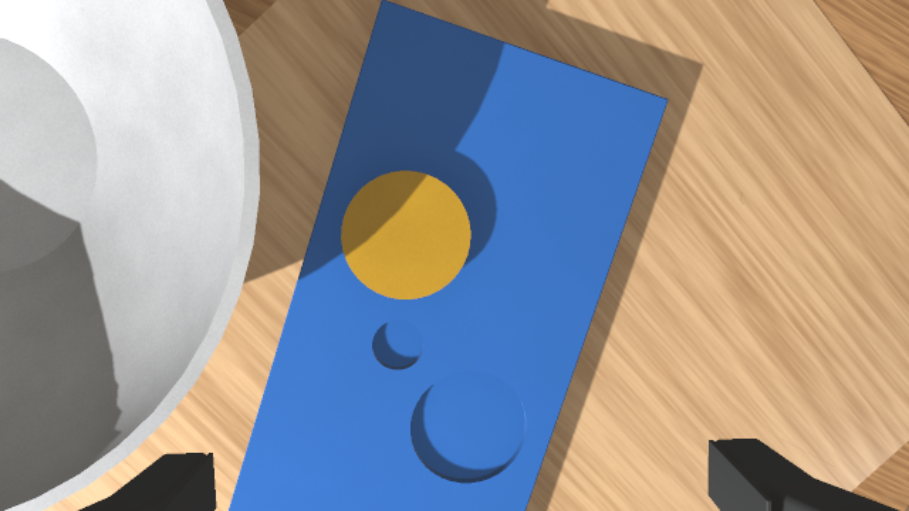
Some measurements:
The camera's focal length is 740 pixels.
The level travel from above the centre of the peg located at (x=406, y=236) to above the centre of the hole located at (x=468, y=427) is 74 mm.
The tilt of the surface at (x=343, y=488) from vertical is 90 deg.
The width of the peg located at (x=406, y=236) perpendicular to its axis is 43 mm.
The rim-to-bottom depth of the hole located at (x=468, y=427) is 4 mm.
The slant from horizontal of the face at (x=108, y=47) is 35 deg.
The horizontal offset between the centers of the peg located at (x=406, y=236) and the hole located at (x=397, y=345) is 39 mm.
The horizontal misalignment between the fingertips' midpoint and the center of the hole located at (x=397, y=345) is 12 mm.
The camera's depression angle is 80 deg.
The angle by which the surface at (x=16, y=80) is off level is 0 deg.
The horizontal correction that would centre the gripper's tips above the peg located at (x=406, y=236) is 34 mm.
